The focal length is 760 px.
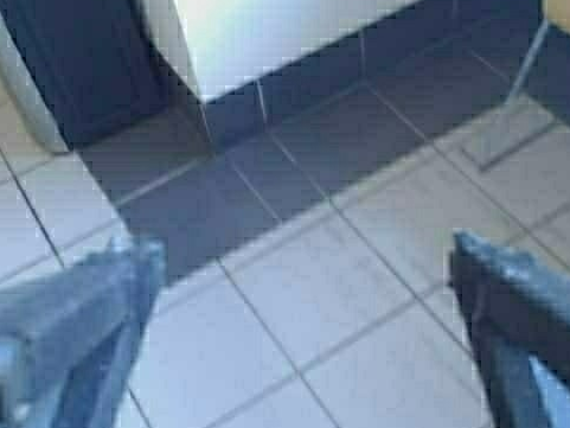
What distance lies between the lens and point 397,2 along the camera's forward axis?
167.7 cm

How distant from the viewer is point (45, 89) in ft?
5.353

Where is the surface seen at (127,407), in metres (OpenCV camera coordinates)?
(-0.277, 0.341, 1.362)

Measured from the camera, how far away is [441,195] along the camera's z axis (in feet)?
5.117

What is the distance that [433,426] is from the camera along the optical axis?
1.267 meters

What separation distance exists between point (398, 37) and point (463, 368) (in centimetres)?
80.8

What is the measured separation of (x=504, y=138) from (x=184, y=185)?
27.73 inches

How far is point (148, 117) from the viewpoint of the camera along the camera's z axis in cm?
181.2

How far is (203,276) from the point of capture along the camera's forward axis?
59.73 inches

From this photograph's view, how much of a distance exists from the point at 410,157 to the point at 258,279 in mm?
431

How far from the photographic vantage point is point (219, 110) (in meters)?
1.627

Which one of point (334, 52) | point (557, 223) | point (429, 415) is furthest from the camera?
point (334, 52)

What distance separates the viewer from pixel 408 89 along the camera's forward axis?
1759 millimetres

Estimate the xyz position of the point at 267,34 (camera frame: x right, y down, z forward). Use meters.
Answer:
(-0.036, -0.365, 1.550)

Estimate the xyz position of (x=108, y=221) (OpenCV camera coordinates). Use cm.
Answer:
(-37.3, 1.5, 163.8)

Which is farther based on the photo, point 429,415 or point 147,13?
point 147,13

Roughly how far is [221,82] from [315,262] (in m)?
0.419

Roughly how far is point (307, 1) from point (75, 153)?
64.3 cm

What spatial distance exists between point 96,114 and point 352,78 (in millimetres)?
587

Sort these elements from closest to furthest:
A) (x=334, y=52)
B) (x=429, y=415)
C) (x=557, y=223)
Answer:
(x=429, y=415) < (x=557, y=223) < (x=334, y=52)

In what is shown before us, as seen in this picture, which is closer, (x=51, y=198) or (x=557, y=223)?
(x=557, y=223)

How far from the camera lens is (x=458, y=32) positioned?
184.1 centimetres

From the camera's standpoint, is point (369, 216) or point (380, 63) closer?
point (369, 216)
